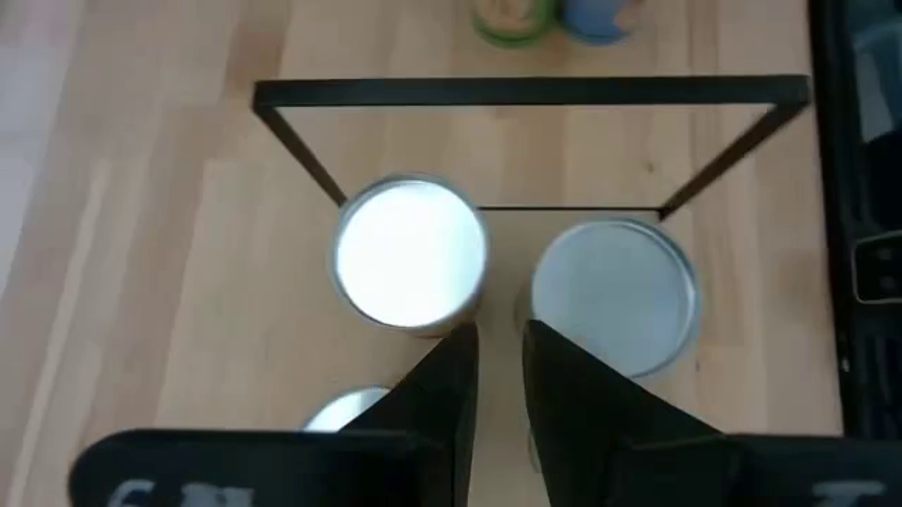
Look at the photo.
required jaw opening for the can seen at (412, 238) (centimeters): 6.5
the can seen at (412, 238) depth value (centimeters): 19.4
